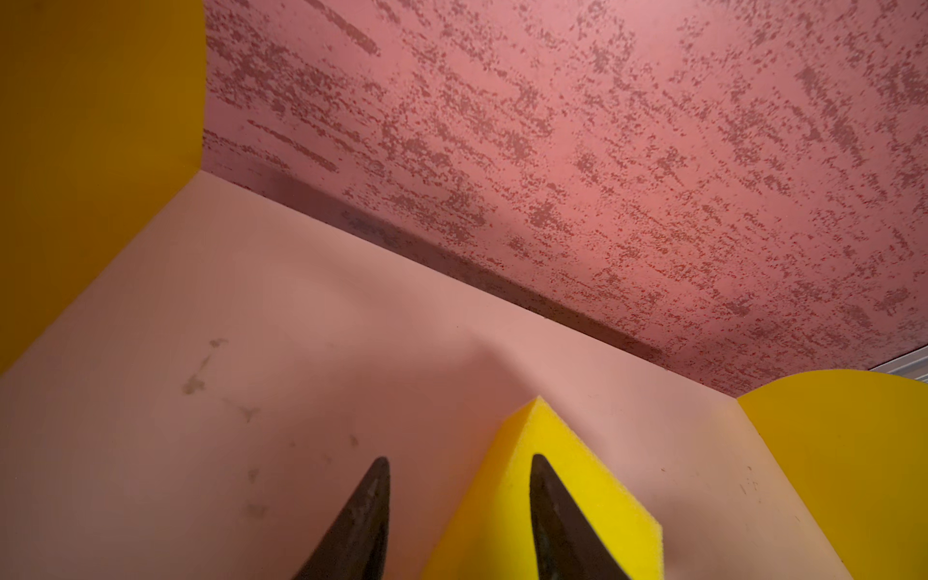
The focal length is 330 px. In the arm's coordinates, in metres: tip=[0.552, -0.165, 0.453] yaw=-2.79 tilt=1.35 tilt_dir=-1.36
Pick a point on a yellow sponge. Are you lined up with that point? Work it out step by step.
Yellow sponge: at (485, 548)
Spot straight below the gripper: (410, 510)
Gap right in the image ≈ 0.016 m
Gap up in the image ≈ -0.012 m
Image right, in the arm's axes = (cos(yaw), sin(yaw)) = (cos(-2.79), sin(-2.79)) = (-0.939, -0.344)
Image up, in the arm's axes = (-sin(yaw), cos(yaw)) = (0.344, -0.939)
Move = gap right × image right + gap up × image up = 0.016 × (-0.939, -0.344) + (-0.012) × (0.344, -0.939) = (-0.019, 0.006) m
New position = tip + move = (0.552, -0.165) + (-0.019, 0.006) = (0.533, -0.159) m
Length of the move = √((-0.019)² + 0.006²) = 0.01992 m
Lined up (within 0.02 m)? 0.01992 < 0.02, so yes
